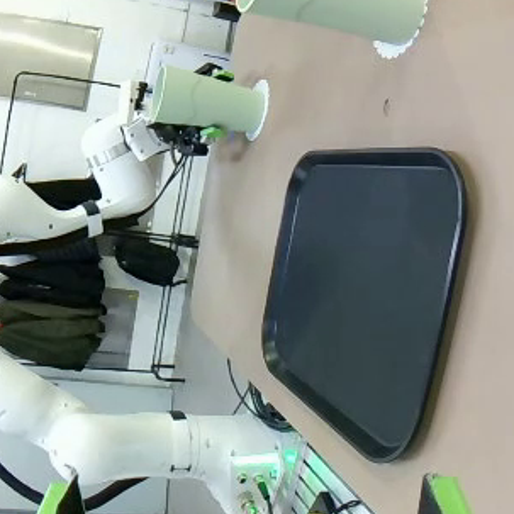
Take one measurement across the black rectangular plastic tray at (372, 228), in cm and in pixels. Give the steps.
True size ~ 26.4 cm
Edges: (334, 429), (387, 150)
Apparent size = sqrt((387 - 334)**2 + (429 - 150)**2) = 284 px
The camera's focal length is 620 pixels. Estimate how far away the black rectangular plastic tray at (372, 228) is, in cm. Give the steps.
Distance from the camera = focal length * true size / apparent size = 620 * 26.4 / 284 = 57.6 cm
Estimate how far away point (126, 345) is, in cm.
449.1
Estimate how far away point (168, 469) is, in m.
0.981
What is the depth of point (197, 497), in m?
3.869
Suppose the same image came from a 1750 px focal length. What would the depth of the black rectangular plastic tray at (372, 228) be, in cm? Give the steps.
Distance from the camera = focal length * true size / apparent size = 1750 * 26.4 / 284 = 162.7 cm
